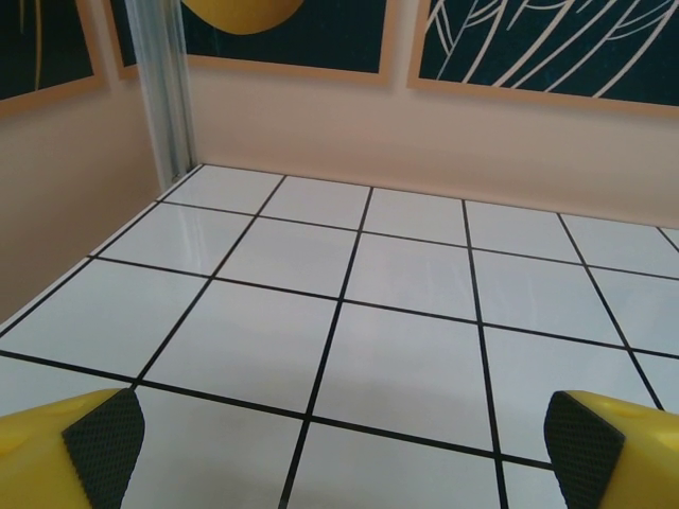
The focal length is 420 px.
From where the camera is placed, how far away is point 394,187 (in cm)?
49.7

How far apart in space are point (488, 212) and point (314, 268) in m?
0.209

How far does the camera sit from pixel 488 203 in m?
0.452

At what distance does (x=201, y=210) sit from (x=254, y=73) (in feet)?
0.559

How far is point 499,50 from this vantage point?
1.328 feet

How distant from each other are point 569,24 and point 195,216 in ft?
1.278

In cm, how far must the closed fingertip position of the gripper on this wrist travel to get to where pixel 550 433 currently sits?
4.6

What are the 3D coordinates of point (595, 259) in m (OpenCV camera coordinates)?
(0.232, 0.002, 0.374)

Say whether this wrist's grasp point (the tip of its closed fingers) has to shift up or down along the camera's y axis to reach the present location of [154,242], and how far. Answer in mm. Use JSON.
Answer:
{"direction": "up", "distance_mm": 47}

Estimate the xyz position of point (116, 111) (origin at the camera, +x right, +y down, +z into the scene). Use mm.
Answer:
(-217, -142, 408)

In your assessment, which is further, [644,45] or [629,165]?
[629,165]

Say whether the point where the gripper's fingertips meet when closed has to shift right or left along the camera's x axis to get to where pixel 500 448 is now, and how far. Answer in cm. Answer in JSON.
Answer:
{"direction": "right", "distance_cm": 8.3}

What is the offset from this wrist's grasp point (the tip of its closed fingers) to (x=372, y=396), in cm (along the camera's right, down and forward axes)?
(1.9, 4.5, 14.5)

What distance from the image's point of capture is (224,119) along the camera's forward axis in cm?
49.0

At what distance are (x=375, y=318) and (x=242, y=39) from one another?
13.28 inches

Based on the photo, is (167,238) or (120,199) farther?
(120,199)

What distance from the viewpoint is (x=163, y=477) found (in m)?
0.193

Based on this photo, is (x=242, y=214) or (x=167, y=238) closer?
(x=167, y=238)

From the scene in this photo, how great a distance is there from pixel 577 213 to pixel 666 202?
0.285 ft

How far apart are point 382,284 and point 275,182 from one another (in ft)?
0.667

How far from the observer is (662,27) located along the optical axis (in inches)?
14.62

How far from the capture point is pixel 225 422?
21.9 centimetres

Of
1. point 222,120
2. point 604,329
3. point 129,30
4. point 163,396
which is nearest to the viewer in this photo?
point 163,396

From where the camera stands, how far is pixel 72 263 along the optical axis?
356mm

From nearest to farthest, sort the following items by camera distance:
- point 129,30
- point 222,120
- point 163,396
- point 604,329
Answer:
point 163,396 < point 604,329 < point 129,30 < point 222,120

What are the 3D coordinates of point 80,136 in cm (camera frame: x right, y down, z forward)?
(-22.5, -10.6, 36.4)

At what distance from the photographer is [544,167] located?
0.453m
